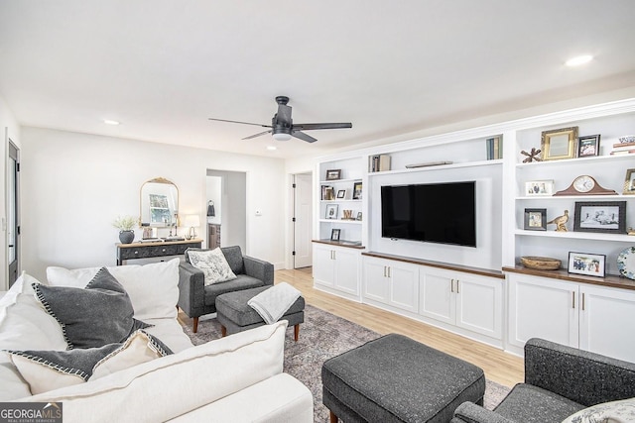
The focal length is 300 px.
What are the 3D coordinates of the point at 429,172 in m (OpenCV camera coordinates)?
(1.48, -0.51, 4.03)

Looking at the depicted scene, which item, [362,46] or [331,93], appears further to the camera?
[331,93]

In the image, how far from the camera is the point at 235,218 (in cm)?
723

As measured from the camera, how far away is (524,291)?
2873mm

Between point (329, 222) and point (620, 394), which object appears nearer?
point (620, 394)

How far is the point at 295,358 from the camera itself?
276 cm

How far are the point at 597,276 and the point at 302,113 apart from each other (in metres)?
3.23

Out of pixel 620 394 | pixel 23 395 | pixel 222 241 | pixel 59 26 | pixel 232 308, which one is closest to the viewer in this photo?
pixel 23 395

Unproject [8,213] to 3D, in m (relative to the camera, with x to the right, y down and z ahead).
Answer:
(-3.42, 0.02, 3.36)

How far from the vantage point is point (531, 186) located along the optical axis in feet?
9.96

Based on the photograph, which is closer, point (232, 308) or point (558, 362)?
point (558, 362)

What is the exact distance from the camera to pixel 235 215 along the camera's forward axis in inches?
285

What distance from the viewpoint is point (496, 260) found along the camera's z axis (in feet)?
11.2

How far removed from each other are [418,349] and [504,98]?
2598mm

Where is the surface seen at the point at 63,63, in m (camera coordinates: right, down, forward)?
(-1.96, -1.14, 2.35)

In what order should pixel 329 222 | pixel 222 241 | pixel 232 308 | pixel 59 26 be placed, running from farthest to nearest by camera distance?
1. pixel 222 241
2. pixel 329 222
3. pixel 232 308
4. pixel 59 26

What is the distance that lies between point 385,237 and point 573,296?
2.18 metres

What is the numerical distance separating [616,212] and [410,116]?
2.13 meters

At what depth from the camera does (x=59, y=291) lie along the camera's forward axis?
1.67 m

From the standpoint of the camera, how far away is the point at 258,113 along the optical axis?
3.49m

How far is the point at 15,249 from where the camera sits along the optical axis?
400 cm

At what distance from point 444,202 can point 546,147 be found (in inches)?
43.9

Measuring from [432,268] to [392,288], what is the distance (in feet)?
2.17
